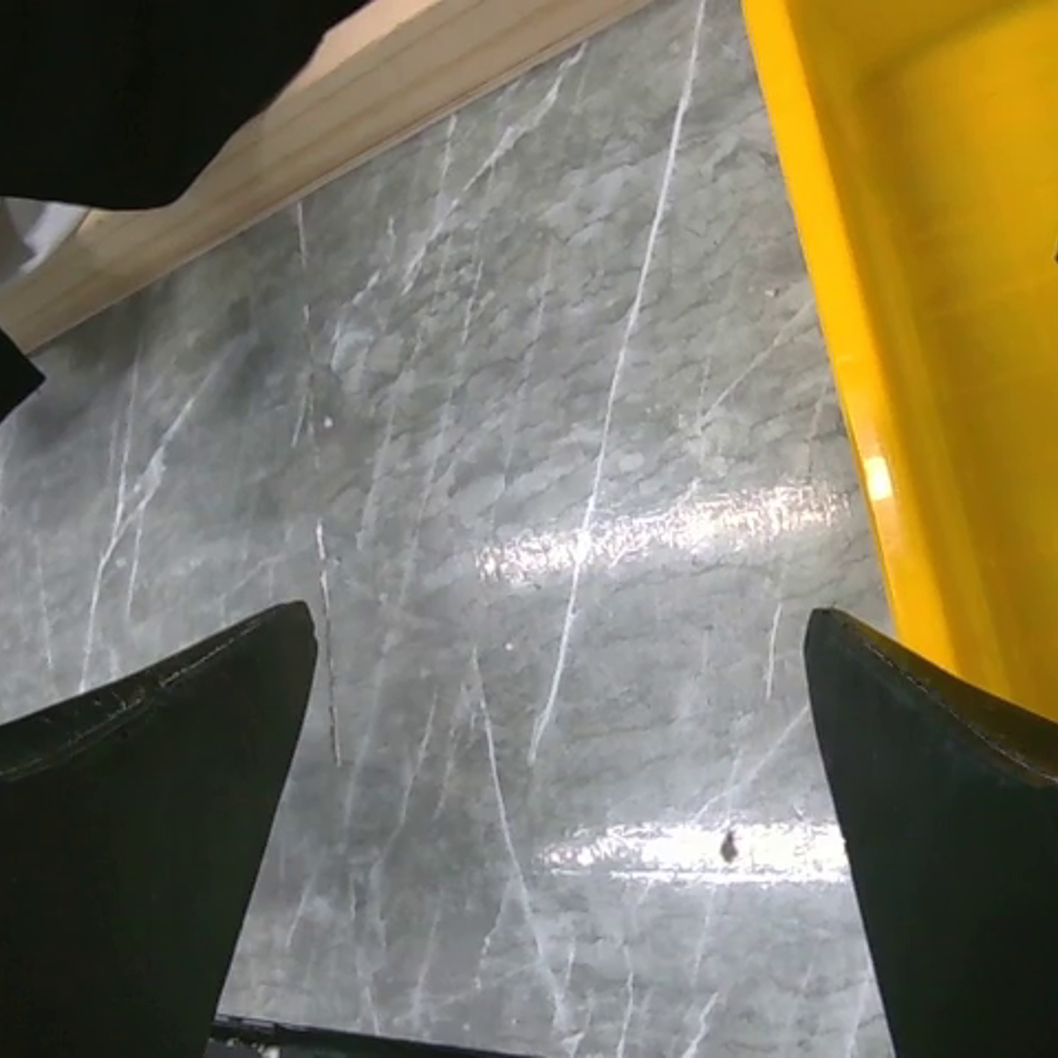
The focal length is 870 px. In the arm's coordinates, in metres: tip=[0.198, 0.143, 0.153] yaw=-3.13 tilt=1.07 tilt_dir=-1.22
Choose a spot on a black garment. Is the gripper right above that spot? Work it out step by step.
Black garment: pixel (100, 104)
Going straight down, the gripper lands at: (809, 623)
Offset right in the picture ≈ -0.242 m
Offset up in the picture ≈ 0.197 m
Picture right, in the arm's axes = (cos(yaw), sin(yaw)) = (cos(-3.13), sin(-3.13)) = (-1.000, -0.012)
Picture up, in the arm's axes = (-sin(yaw), cos(yaw)) = (0.012, -1.000)
Move = offset right × picture right + offset up × picture up = -0.242 × (-1.000, -0.012) + 0.197 × (0.012, -1.000) = (0.244, -0.194) m
New position = tip + move = (0.198, 0.143) + (0.244, -0.194) = (0.442, -0.051) m
Distance to move = √(0.244² + (-0.194)²) = 0.312 m
Lined up (within 0.02 m)? 0.312 ≥ 0.02, so no
